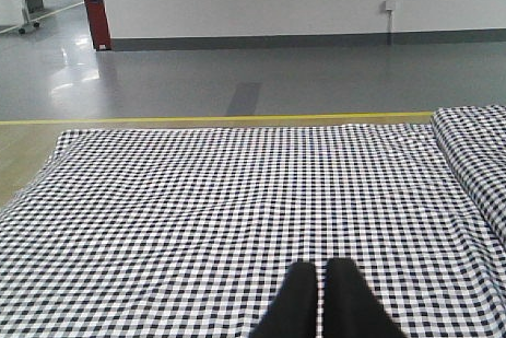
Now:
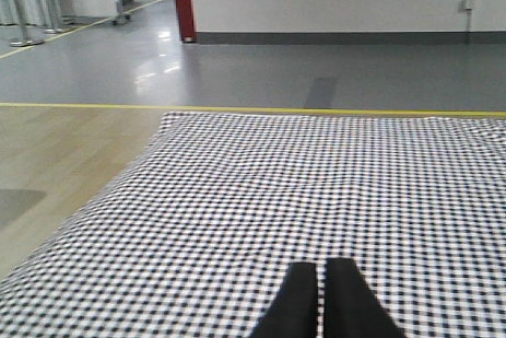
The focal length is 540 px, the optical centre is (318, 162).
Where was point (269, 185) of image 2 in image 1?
[174, 208]
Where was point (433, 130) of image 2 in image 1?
[350, 138]
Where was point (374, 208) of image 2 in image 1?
[286, 227]
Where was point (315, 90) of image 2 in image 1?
[238, 96]
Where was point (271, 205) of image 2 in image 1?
[175, 231]
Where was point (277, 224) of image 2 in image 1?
[180, 253]
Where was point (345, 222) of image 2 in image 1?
[255, 245]
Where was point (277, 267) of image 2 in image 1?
[176, 303]
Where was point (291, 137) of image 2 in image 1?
[201, 152]
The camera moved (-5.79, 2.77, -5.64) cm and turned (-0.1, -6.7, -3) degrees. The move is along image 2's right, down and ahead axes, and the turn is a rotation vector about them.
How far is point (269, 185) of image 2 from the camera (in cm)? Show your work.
In image 1: (174, 208)
Lens distortion: small
With the camera's turn undone = (174, 208) rotated by (0.1, 6.7, 3) degrees = (238, 200)
Parallax in x = 238 - 269 = -31 px
Pixels from centre = 238 - 318 = -80 px
Depth = (focal length * move right - pixels from centre * move ahead) / parallax = (540 * (-5.79) - (-80) * (-5.64)) / (-31) = (-3126.6 - 451.2) / (-31) = -3577.8 / (-31) = 115.4 cm
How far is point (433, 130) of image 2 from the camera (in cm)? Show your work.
In image 1: (350, 138)
Lens distortion: small
With the camera's turn undone = (350, 138) rotated by (0.1, 6.7, 3) degrees = (415, 140)
Parallax in x = 415 - 433 = -18 px
Pixels from centre = 415 - 318 = 97 px
Depth = (focal length * move right - pixels from centre * move ahead) / parallax = (540 * (-5.79) - 97 * (-5.64)) / (-18) = (-3126.6 - (-547.08)) / (-18) = -2579.52 / (-18) = 143.3 cm
